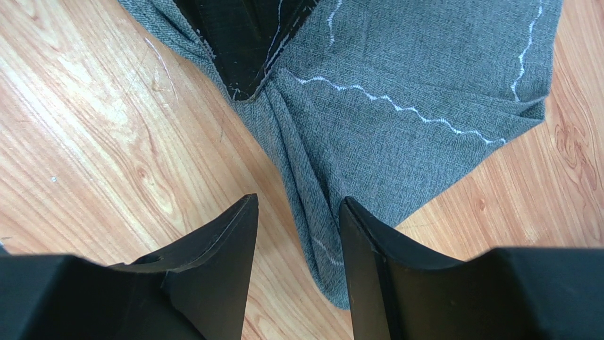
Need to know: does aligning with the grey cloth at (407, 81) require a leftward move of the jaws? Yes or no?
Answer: no
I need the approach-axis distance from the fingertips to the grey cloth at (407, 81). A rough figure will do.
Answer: 0.09 m
